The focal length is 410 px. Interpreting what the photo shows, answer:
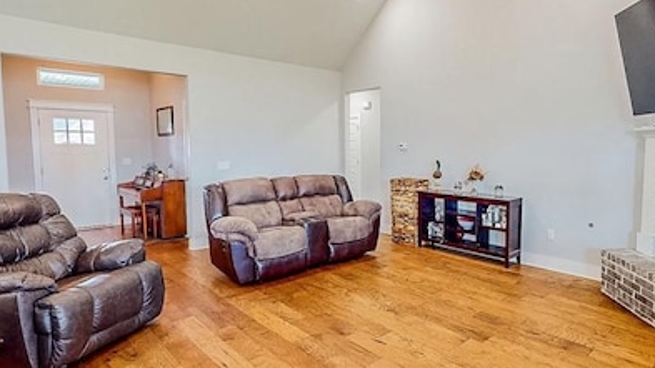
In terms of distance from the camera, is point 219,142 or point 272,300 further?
point 219,142

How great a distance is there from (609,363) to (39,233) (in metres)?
3.93

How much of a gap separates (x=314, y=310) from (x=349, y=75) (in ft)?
14.1

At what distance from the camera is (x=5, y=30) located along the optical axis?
4.33 meters

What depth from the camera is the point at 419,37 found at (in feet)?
17.4

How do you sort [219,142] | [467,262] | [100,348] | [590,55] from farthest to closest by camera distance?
[219,142], [467,262], [590,55], [100,348]

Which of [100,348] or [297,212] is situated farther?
[297,212]

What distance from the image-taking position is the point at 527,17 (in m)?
4.04

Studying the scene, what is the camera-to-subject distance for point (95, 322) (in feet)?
8.93

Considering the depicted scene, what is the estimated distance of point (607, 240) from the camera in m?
3.56

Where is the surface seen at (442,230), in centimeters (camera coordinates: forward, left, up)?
(492, -147, -58)

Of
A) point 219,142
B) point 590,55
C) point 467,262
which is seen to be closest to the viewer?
point 590,55

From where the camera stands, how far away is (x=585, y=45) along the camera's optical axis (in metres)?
3.58

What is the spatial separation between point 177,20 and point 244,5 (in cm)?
77

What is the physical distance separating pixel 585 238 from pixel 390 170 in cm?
286

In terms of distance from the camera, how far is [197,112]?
544cm

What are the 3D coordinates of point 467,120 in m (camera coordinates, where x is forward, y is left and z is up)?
(4.77, -1.75, 0.79)

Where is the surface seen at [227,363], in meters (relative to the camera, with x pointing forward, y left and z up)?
(2.61, 0.58, -1.09)

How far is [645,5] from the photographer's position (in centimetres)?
270

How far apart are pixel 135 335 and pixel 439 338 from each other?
2112 mm

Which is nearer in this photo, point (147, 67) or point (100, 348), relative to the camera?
point (100, 348)

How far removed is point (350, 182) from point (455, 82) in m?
2.74

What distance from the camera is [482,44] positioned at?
178 inches
